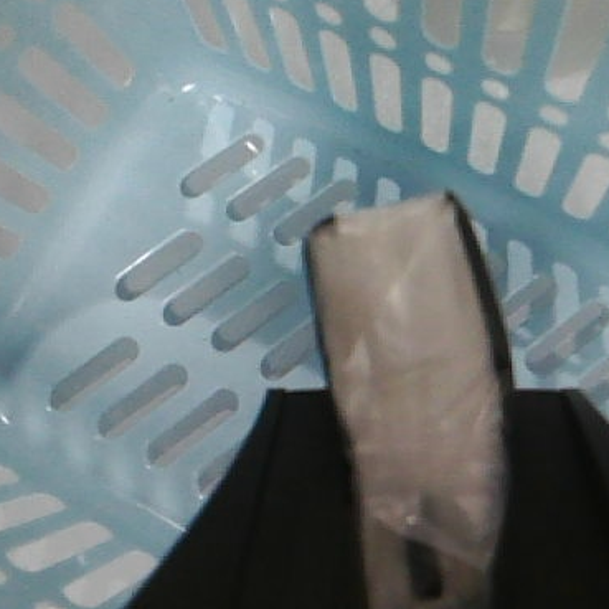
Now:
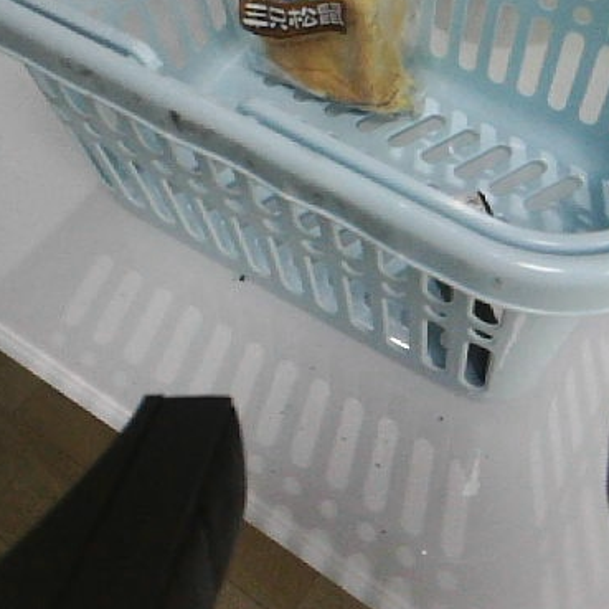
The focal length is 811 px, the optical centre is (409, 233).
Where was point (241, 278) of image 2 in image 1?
hidden
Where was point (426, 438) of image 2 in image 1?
out of view
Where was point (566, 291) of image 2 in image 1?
out of view
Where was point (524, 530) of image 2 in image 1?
out of view
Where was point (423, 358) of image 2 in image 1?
out of view
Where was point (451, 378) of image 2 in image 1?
out of view
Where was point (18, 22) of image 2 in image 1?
out of view
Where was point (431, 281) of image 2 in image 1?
out of view
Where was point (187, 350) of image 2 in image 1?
out of view
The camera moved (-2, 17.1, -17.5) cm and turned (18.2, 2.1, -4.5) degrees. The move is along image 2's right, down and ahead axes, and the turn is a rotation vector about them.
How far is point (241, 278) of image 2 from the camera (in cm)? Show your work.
Match in image 1: hidden, so can't triangulate
Depth ≈ 42.1 cm
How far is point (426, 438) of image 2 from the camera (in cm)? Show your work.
Match in image 1: out of view, so can't triangulate
Depth ≈ 37.9 cm
